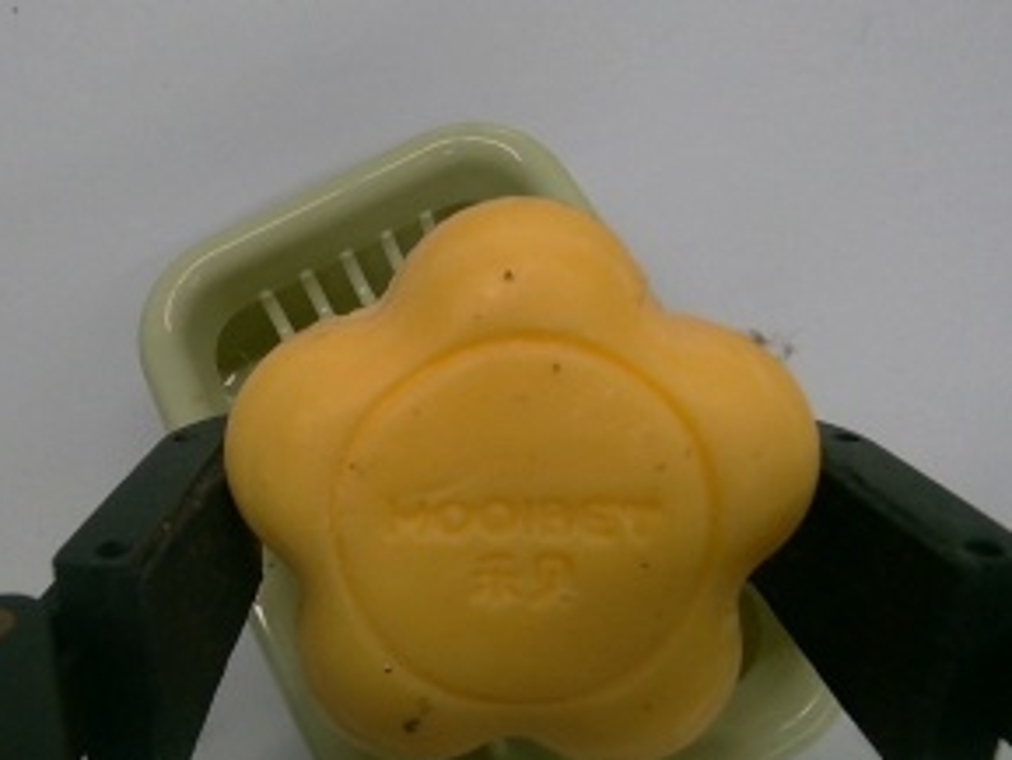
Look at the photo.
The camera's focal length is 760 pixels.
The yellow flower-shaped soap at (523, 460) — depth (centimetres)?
I'd say 6.9 cm.
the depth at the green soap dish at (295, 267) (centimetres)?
14.6 cm or so.
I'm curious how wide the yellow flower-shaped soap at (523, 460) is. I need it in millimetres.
54 mm wide.
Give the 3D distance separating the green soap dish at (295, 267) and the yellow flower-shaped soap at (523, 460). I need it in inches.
Looks like 3.6 in.
